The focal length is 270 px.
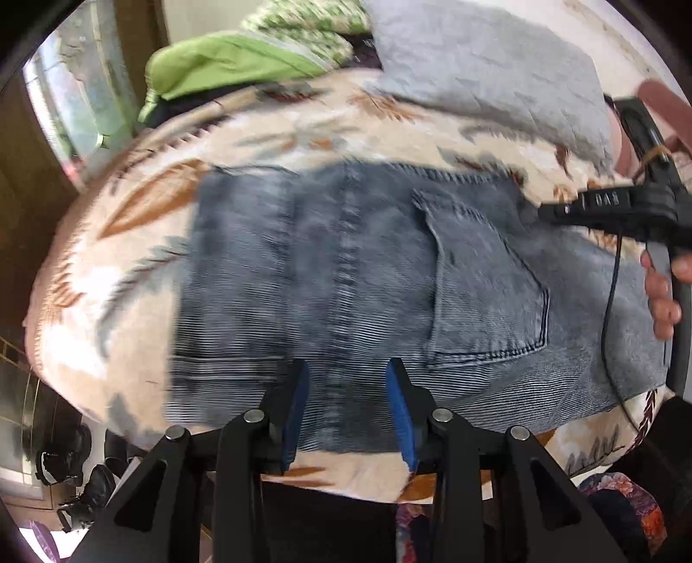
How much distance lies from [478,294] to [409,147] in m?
0.24

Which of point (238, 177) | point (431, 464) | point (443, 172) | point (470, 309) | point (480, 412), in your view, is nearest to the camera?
point (431, 464)

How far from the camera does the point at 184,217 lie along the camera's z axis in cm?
21.4

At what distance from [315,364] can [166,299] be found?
13.3 cm

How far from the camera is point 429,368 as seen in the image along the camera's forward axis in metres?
0.13

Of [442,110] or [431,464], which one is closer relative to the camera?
[431,464]

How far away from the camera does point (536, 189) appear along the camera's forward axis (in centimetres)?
28.2

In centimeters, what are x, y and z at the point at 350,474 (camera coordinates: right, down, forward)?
(0.4, 11.3, 14.3)

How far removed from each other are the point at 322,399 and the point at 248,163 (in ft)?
0.87

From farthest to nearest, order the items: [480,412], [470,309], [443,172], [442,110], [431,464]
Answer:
1. [442,110]
2. [443,172]
3. [470,309]
4. [480,412]
5. [431,464]

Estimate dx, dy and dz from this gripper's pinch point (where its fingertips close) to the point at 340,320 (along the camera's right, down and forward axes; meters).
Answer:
(-0.002, -0.023, 0.008)

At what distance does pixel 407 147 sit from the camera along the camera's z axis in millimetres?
291

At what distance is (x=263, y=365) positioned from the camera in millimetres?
131

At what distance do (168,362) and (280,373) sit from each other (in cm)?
9.5

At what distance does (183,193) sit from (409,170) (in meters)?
0.23

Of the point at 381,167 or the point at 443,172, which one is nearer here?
the point at 381,167

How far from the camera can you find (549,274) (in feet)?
0.61

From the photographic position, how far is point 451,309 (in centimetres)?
13.9

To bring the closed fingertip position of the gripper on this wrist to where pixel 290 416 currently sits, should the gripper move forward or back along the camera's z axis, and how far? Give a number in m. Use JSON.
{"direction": "back", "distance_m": 0.054}

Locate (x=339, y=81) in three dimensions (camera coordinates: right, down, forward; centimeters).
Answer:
(-1.1, -44.5, 41.2)

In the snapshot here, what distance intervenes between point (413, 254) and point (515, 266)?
0.11m

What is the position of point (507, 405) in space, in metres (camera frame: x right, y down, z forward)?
(0.095, 0.063, 0.125)

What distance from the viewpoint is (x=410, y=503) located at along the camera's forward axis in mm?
142

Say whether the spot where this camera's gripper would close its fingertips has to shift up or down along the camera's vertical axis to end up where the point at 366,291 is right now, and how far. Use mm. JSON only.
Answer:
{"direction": "up", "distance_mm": 38}

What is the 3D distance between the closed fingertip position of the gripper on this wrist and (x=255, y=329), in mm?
51

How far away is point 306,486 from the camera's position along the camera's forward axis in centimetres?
14.5

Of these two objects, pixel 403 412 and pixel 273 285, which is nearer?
pixel 403 412
